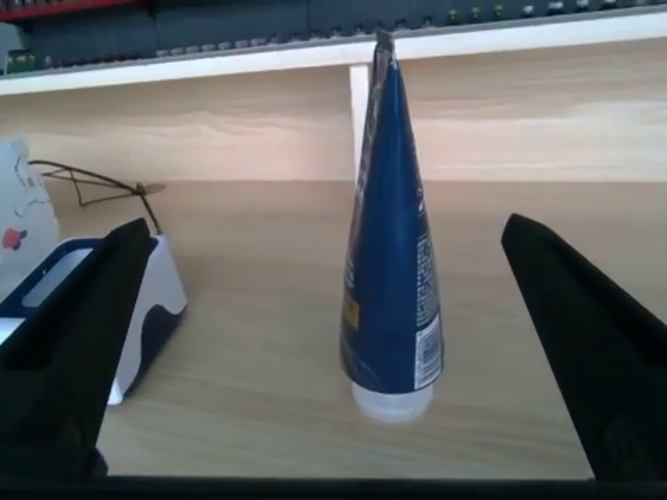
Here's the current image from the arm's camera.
(1) The spot at pixel 398,372 and the spot at pixel 245,140: which one is nearer to the camera?
Solution: The spot at pixel 398,372
(2) If you stretched a string from the spot at pixel 637,410 straight to the spot at pixel 245,140, how long would it be? (in meters)
Solution: About 0.614 meters
(3) does the spot at pixel 637,410 sit closer to the lens than the spot at pixel 388,135 does
Return a boolean.
Solution: True
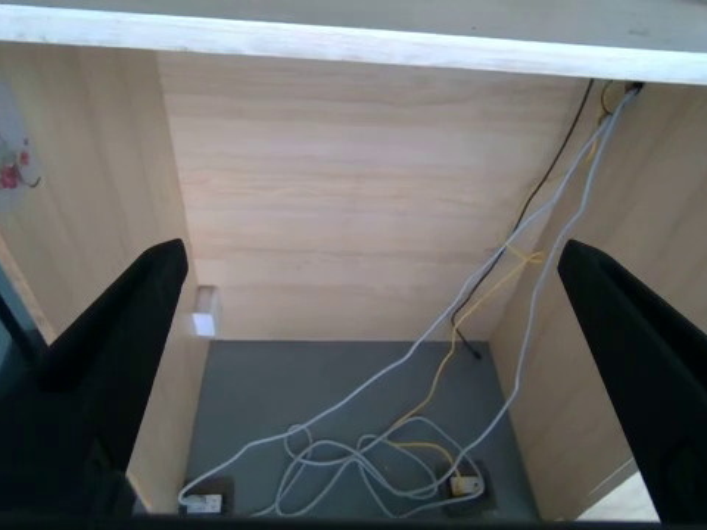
(4) The spot at pixel 153,74 and the spot at pixel 601,200: which one is nearer to the camera?
Solution: The spot at pixel 153,74
(5) If you stretched a string from the spot at pixel 251,415 straight to the spot at pixel 653,111, how long would it be? (in meters)
Solution: About 0.995 meters
(6) does the spot at pixel 419,352 sit closer to the lens than the spot at pixel 678,192 does
Return a boolean.
Solution: False
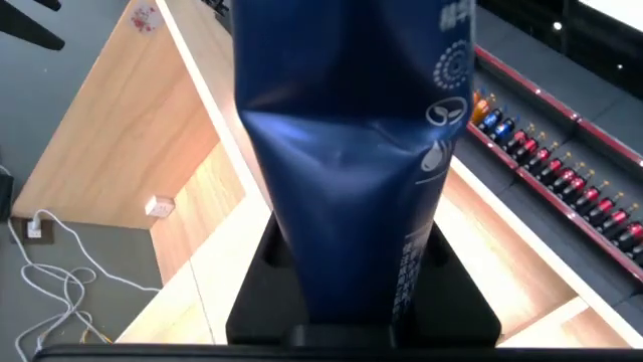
(7) The spot at pixel 192,138 and the spot at pixel 148,329: which one is nearer to the camera?
Solution: The spot at pixel 148,329
(8) If you stretched a string from the spot at pixel 168,125 straight to the spot at pixel 19,299, how long would it be? (in meters)
Solution: About 0.713 meters
(9) does the spot at pixel 19,299 sit closer to the lens than the spot at pixel 82,196 does
Return a boolean.
Solution: True
